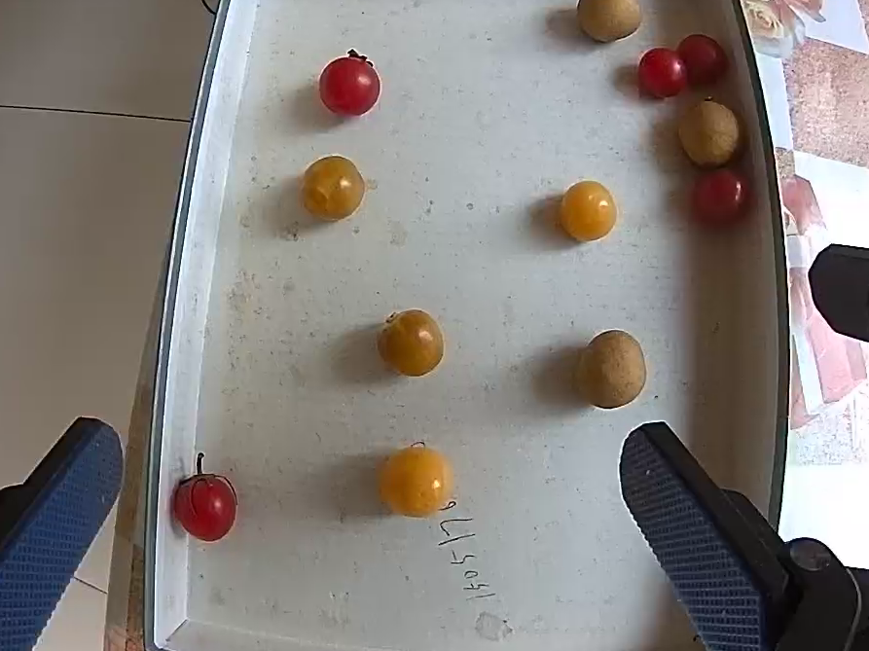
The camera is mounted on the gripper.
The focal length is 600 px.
The red tomato at (348, 85) stays put; if you carried the brown fruit at (613, 370) there, would you move it right or left across the image?
Answer:
Left.
Should the brown fruit at (613, 370) go down or up in the frame in order to reach the white tray at (332, 598)?
Answer:
Down.
Across the image, toward the brown fruit at (613, 370), which way does the white tray at (332, 598) need to go? Left or right?
Answer:
Right.
Using the red tomato at (348, 85) as the origin, is the white tray at (332, 598) up or down along the image's vertical axis?
Answer:
Down.
Estimate the width of the red tomato at (348, 85): is it below 1.3 centimetres?
Answer:
No.
